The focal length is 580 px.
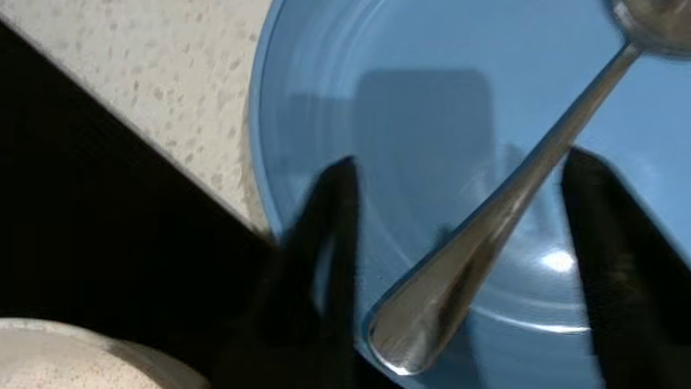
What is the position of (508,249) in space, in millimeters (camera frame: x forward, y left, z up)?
(179, -52, -17)

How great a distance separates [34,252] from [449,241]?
0.425 ft

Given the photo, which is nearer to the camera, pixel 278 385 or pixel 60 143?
pixel 278 385

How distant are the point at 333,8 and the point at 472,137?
64 millimetres

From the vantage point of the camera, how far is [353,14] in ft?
0.657

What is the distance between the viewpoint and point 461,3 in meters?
0.201

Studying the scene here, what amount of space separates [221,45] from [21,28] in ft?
0.234

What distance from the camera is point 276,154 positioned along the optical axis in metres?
0.180

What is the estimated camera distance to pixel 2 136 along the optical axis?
0.203 meters

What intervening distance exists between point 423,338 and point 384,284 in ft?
0.068

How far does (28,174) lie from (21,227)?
18mm

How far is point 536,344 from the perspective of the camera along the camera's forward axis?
0.169 m

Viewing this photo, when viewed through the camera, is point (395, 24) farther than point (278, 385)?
Yes

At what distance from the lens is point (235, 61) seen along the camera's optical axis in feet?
0.694

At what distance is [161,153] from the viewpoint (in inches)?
7.99

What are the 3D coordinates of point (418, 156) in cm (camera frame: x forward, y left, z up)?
(19.0, -2.4, 1.3)

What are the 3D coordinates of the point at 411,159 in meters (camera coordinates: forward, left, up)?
(0.189, -0.022, 0.011)

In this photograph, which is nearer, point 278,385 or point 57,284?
point 278,385

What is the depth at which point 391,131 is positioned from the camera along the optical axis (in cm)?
19.2

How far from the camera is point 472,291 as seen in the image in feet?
0.567

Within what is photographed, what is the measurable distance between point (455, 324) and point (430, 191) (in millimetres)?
44
